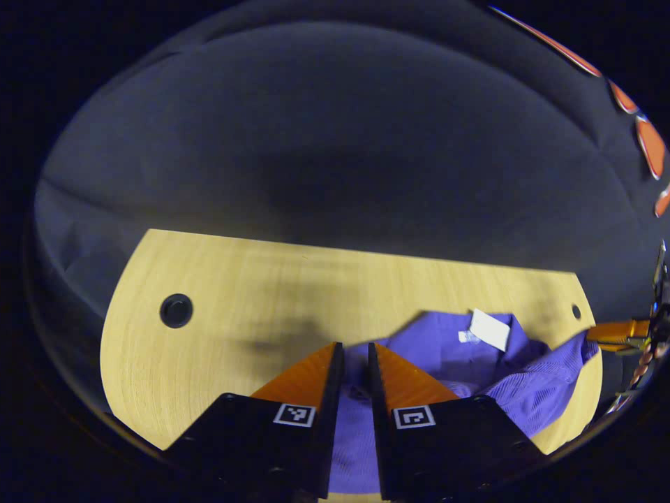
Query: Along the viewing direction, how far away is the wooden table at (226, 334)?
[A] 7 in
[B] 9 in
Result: B
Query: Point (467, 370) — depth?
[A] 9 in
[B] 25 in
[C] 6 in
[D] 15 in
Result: A
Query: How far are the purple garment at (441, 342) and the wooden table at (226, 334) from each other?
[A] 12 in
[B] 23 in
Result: A
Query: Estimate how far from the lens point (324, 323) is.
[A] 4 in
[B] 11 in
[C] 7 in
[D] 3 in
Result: B
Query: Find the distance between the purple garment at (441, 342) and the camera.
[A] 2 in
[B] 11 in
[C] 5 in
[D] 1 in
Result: B
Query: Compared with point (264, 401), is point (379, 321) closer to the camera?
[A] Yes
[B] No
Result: B
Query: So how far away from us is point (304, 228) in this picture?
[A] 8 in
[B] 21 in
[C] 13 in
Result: C
